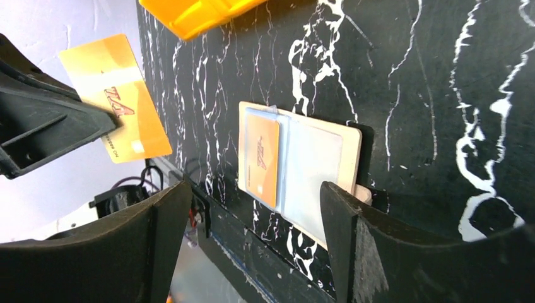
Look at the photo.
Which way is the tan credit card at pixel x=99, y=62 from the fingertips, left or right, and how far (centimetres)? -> Left by 10.3cm
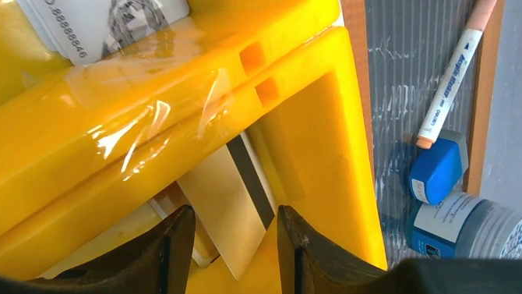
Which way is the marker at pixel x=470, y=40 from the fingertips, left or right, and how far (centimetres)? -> Right by 17.0cm
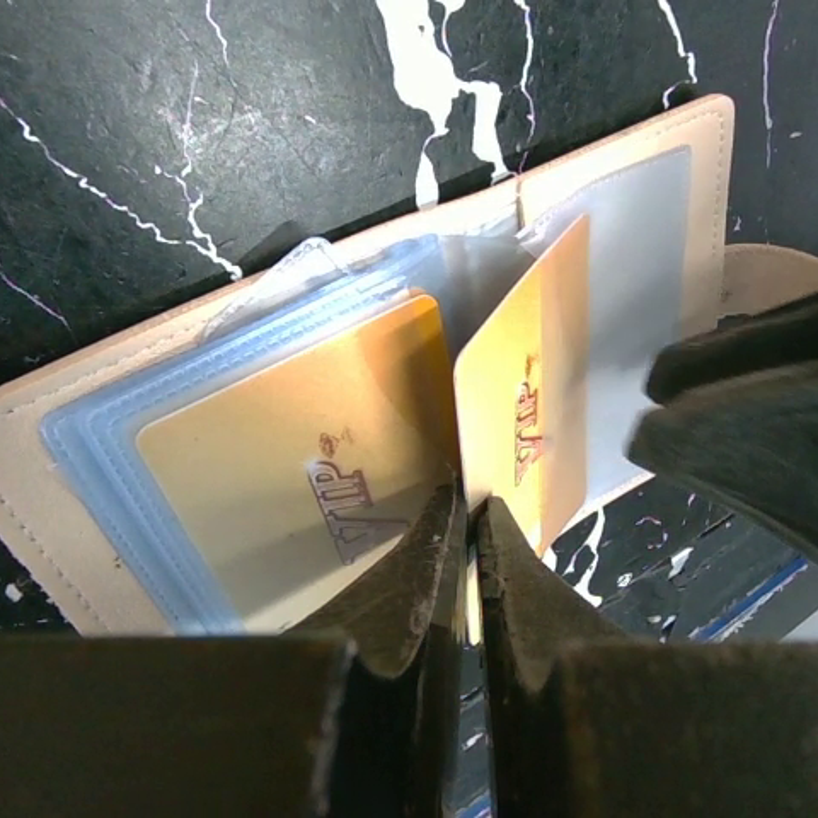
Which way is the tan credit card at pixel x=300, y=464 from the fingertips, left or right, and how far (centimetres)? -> Left by 3.0cm
